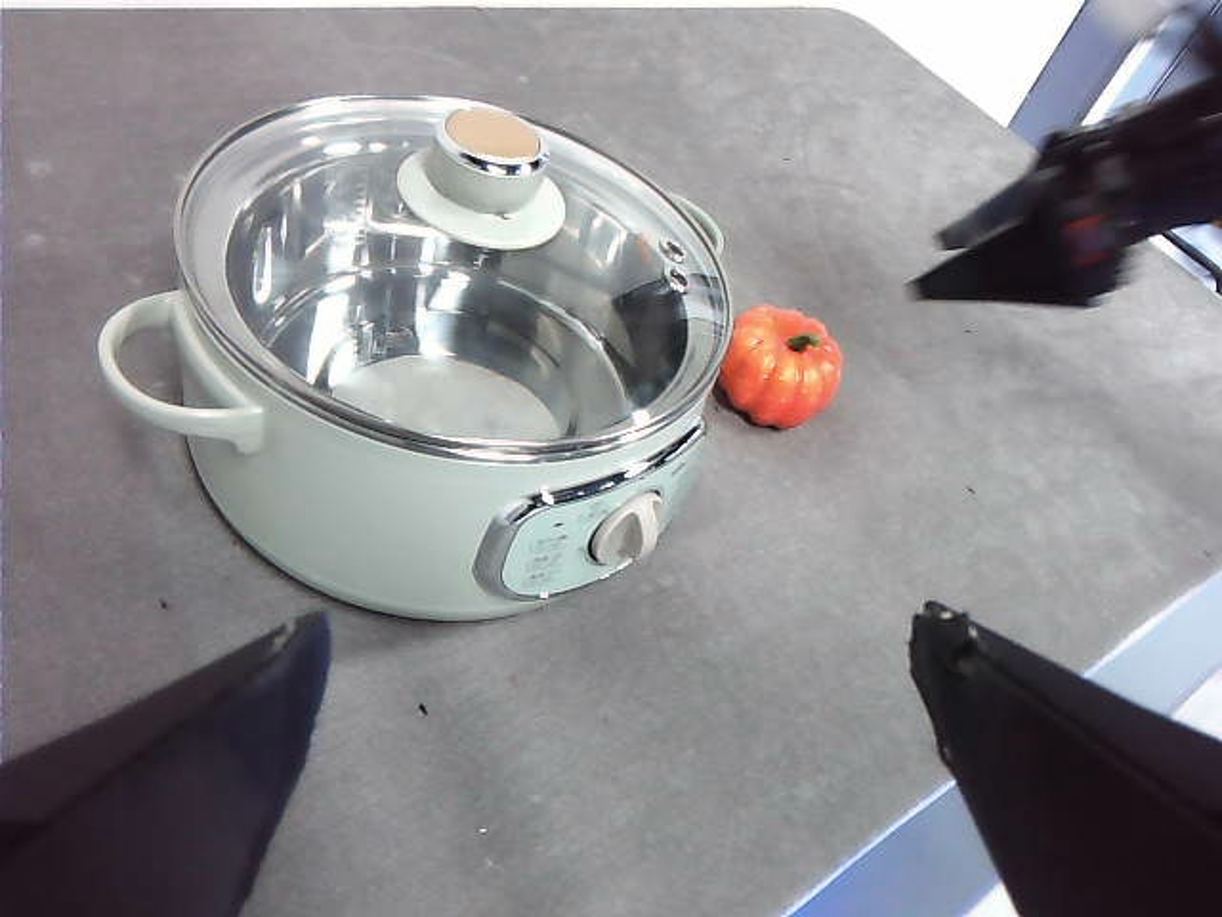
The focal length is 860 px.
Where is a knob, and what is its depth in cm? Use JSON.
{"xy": [625, 535], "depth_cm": 37.6}
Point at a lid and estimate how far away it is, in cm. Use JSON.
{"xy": [443, 276], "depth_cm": 48.7}
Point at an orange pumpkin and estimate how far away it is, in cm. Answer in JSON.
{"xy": [783, 362], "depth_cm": 54.7}
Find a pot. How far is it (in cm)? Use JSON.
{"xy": [447, 325], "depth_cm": 51.0}
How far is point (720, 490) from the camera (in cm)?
52.6
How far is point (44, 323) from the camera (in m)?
0.473
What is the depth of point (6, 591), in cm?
37.5
